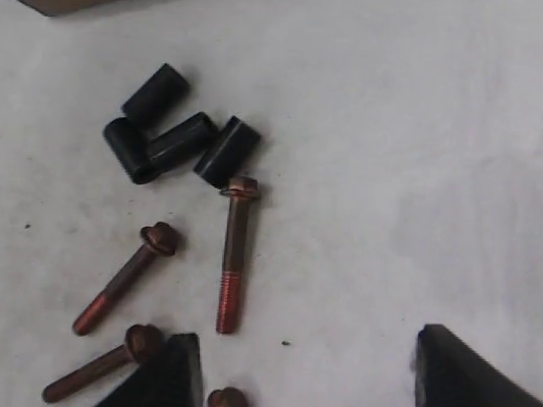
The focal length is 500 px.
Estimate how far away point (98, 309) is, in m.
0.259
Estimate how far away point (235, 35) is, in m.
0.276
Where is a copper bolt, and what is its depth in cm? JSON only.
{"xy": [241, 190], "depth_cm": 24.2}
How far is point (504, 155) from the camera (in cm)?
21.6
